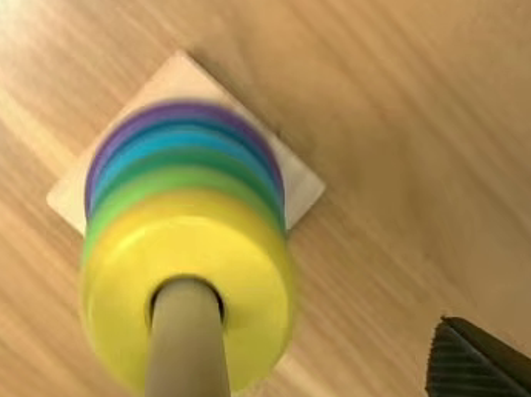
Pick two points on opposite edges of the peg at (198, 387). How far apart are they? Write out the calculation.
Physical span: about 1.4 cm
Edge pixels: (145, 387), (228, 387)
Span in pixels = 228 - 145 = 83 px
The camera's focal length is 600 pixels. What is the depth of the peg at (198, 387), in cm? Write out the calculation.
Distance from the camera = focal length * physical span / span in pixels = 600 * 1.4 / 83 = 10.1 cm
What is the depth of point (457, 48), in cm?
25.7
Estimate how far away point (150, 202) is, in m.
0.14
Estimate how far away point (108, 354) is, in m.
0.14
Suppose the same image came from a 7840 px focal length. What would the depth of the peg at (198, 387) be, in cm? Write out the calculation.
Distance from the camera = focal length * physical span / span in pixels = 7840 * 1.4 / 83 = 132.2 cm
